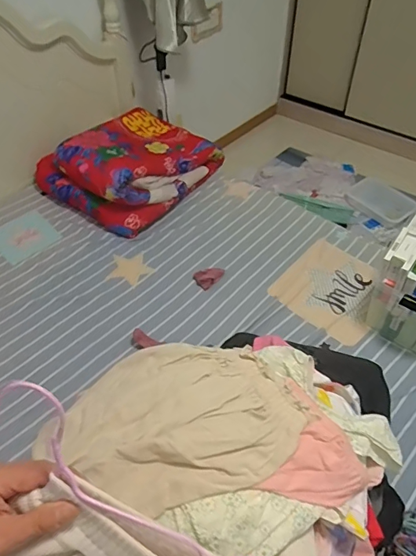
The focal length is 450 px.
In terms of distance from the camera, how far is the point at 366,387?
1.126 meters

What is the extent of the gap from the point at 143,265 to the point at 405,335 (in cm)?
86.2

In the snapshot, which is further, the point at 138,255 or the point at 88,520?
the point at 138,255

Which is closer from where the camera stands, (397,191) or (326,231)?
(326,231)

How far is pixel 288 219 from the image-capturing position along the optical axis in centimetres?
170.3

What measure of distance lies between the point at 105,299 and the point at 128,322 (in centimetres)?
13.0

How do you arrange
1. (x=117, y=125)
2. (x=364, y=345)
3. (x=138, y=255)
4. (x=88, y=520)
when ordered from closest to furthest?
1. (x=88, y=520)
2. (x=364, y=345)
3. (x=138, y=255)
4. (x=117, y=125)

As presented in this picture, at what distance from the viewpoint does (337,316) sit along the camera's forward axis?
4.553ft

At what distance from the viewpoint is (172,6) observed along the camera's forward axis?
69.91 inches

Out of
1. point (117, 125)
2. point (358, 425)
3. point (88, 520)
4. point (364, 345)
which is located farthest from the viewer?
point (117, 125)

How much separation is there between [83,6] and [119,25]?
0.164 metres

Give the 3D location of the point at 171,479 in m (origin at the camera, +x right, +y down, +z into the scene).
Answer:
(-0.052, 0.282, 0.624)

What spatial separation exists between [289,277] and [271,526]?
3.198 feet

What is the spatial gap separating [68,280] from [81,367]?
1.182ft

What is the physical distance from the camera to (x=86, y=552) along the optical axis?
0.355 meters

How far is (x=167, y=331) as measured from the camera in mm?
1354

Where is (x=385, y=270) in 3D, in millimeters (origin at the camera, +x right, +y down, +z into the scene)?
(475, -19, 1191)

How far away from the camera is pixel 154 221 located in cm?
171.6

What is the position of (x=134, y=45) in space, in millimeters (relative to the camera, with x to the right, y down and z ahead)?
(-320, -1013, 1946)

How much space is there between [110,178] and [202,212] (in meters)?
0.412

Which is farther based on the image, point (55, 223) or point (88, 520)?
point (55, 223)

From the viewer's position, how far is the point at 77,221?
172.4cm

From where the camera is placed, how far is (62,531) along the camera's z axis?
356mm
